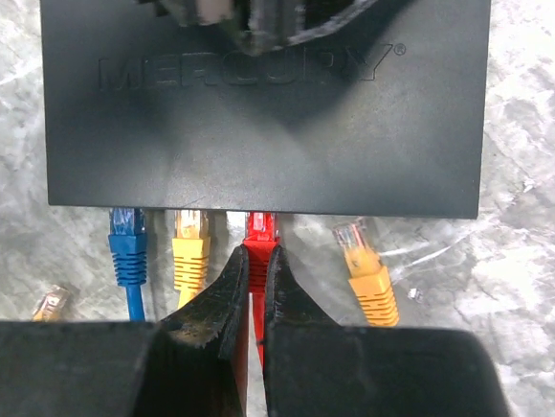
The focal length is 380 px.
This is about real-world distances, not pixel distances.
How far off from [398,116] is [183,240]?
0.09 meters

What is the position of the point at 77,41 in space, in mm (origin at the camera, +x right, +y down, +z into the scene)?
(-75, -62, 139)

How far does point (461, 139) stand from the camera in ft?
0.43

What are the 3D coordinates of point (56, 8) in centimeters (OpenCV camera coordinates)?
(-8.3, -7.5, 13.9)

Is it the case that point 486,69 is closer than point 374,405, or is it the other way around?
point 374,405

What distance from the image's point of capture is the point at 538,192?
0.14 m

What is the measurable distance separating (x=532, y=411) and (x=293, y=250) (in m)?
0.11

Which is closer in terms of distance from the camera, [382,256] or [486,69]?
[486,69]

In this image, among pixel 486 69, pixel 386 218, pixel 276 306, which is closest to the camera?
pixel 276 306

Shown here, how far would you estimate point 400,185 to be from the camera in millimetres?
133

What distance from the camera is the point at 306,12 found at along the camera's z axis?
0.08m

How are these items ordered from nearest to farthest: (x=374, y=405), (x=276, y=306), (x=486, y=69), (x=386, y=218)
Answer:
(x=374, y=405)
(x=276, y=306)
(x=486, y=69)
(x=386, y=218)

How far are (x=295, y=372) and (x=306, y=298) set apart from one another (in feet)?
0.20

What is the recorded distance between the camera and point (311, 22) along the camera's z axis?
3.02 inches

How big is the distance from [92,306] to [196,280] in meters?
0.07

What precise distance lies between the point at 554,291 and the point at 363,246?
0.244ft

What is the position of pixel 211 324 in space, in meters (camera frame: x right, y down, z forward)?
(-0.013, 0.023, 0.074)

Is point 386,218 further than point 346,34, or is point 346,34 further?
point 386,218

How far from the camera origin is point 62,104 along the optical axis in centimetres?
14.2

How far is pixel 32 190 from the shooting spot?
0.584 ft

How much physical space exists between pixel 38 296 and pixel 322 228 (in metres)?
0.14

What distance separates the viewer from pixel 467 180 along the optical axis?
13.1 cm

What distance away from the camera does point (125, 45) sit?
13.7 centimetres
